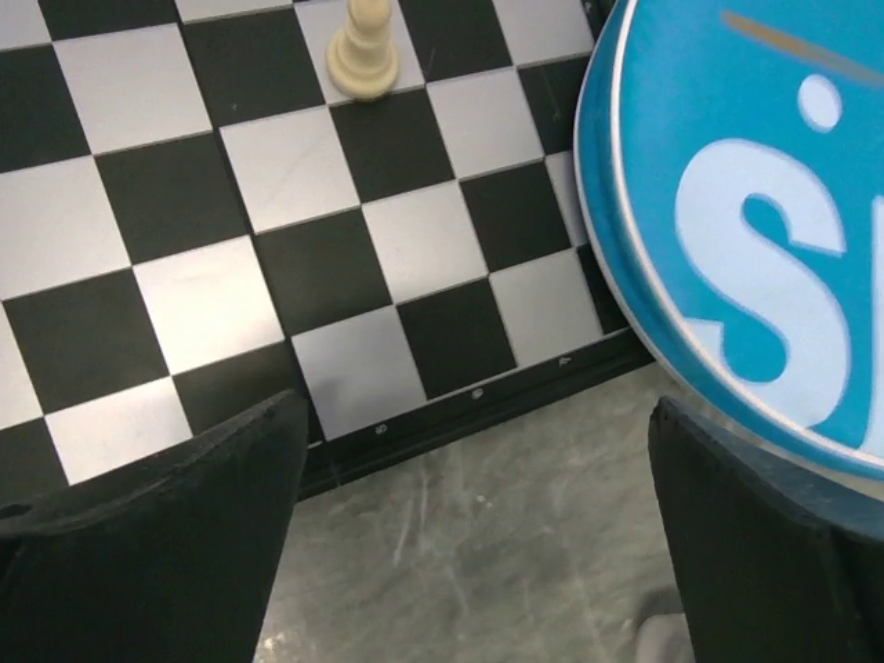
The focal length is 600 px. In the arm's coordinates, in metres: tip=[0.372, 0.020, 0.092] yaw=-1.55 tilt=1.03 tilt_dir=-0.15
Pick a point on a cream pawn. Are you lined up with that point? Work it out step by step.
Cream pawn: pixel (363, 49)
Spot straight below the gripper: (438, 404)
Error right in the image ≈ -0.032 m
Error up in the image ≈ 0.108 m
Image right, in the arm's axes = (cos(yaw), sin(yaw)) = (cos(-1.55), sin(-1.55)) = (0.021, -1.000)
Image up, in the arm's axes = (-sin(yaw), cos(yaw)) = (1.000, 0.021)
Move = error right × image right + error up × image up = -0.032 × (0.021, -1.000) + 0.108 × (1.000, 0.021) = (0.107, 0.034) m
Goal = tip + move = (0.372, 0.020) + (0.107, 0.034) = (0.479, 0.054) m
Distance to move = √(0.107² + 0.034²) = 0.112 m
Lined up (within 0.02 m)? 0.112 ≥ 0.02, so no
